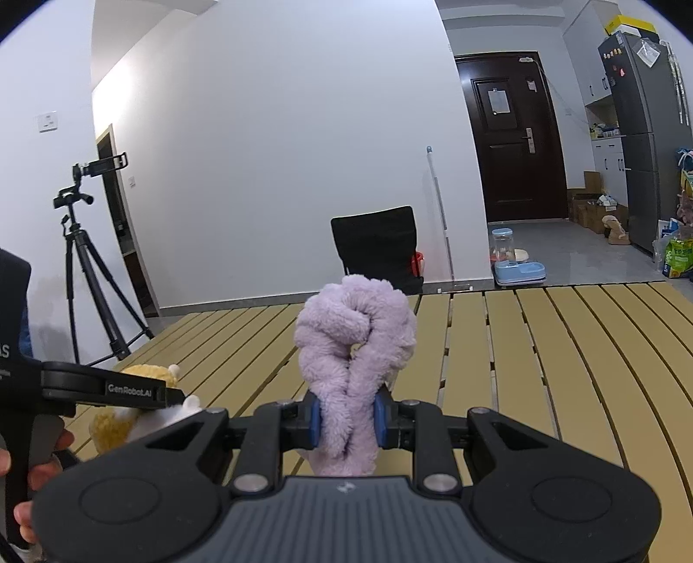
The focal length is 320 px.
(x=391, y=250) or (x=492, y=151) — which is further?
(x=492, y=151)

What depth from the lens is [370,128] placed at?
151.6cm

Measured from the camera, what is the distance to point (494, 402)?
0.29m

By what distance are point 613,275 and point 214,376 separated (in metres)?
2.29

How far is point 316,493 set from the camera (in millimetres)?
54

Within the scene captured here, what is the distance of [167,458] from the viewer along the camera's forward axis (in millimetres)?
58

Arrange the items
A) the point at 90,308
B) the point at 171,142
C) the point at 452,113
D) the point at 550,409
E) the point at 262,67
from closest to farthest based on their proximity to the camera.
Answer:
the point at 550,409, the point at 90,308, the point at 452,113, the point at 262,67, the point at 171,142

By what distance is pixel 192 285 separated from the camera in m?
2.42

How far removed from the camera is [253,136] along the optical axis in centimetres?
172.0

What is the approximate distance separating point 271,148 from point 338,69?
627 millimetres

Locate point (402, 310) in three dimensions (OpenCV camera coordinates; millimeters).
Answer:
(22, -1, 129)

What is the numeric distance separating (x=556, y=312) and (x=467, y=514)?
18.82 inches

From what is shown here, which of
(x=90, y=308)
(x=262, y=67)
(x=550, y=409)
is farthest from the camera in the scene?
(x=262, y=67)

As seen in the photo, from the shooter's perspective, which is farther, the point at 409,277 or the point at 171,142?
the point at 171,142

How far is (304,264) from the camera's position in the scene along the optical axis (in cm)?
200.0

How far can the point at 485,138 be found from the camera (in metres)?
3.11

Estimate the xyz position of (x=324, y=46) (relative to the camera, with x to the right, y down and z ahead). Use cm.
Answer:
(-13.3, -150.2, 135.0)

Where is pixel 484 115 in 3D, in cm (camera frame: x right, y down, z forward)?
(159.4, -230.6, 299.4)

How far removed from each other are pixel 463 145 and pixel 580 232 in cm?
218.4

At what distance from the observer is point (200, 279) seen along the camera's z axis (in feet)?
7.74

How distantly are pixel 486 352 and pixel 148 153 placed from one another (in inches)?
110.07

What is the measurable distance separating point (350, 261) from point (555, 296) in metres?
0.98

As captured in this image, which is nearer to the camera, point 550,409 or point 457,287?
point 550,409
